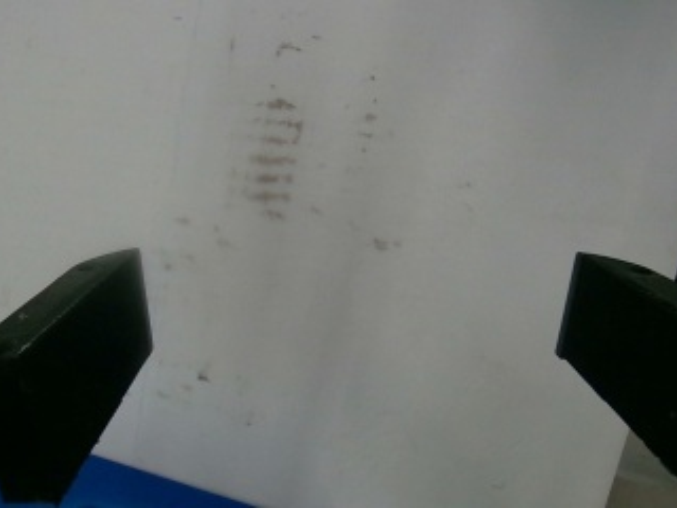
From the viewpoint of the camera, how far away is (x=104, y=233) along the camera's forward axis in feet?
0.971

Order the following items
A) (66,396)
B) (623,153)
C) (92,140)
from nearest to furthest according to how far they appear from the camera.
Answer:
(66,396), (623,153), (92,140)

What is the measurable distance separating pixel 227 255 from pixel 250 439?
4.82 inches

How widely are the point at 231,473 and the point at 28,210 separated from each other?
0.742 ft

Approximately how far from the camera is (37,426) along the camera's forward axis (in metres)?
0.063

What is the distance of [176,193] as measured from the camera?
0.947 feet

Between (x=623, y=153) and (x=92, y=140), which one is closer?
(x=623, y=153)

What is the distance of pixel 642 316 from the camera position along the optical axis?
0.076m

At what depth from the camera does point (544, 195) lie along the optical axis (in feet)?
0.884

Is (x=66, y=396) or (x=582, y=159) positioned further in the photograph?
(x=582, y=159)

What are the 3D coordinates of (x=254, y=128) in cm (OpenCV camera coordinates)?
(-5.2, -7.8, 28.0)

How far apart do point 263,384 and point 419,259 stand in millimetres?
127

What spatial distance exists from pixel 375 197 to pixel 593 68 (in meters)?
0.138

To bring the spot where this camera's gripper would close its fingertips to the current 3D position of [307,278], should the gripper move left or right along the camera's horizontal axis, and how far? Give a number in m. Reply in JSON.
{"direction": "left", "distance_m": 0.021}

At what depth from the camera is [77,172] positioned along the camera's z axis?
11.58 inches

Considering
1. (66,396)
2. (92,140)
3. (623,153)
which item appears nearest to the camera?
(66,396)

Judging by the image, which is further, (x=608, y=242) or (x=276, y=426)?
(x=276, y=426)

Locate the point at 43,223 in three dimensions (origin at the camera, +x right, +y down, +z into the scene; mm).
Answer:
(-202, -21, 300)

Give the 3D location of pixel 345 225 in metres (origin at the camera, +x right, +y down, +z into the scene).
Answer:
(0.004, -0.017, 0.280)

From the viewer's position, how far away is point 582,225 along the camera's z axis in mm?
269

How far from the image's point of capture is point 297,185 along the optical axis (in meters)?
0.281

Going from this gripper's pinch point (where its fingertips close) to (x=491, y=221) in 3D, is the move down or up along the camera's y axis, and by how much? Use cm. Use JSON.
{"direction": "up", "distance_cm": 2.7}

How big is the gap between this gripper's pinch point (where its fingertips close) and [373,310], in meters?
0.173

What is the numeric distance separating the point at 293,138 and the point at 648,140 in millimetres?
199

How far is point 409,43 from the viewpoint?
0.269 m

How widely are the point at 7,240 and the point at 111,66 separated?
14.1cm

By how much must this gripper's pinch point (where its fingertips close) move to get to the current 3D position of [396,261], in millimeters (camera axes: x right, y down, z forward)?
(33, -3, 166)
